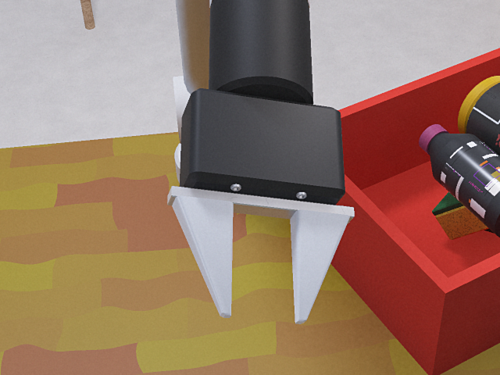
Q: How much more distant from the viewpoint is the point at (418, 198) than the bottle seen at (466, 172)? Measure in cm. Format: JSON
A: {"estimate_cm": 16.2}
Q: Tell me how far into the scene the point at (287, 330) sits, measured from the camera. Measure in cm. Format: JSON
A: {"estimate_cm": 88.9}
Q: Could you estimate how much farther the point at (416, 51) is from the camera than the point at (194, 41)? Measure in cm. Format: JSON
A: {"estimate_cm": 147.6}
Q: what is distance between the point at (418, 198) and the point at (397, 76)
Measure in cm. Format: JSON
A: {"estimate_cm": 133.7}
Q: From the point at (416, 51), how far is the bottle seen at (466, 172)? Measure in cm. Format: JSON
A: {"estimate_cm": 158.6}
Q: Need depth of the point at (363, 202) from the camera. Measure in cm. Format: JSON
A: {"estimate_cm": 84.5}
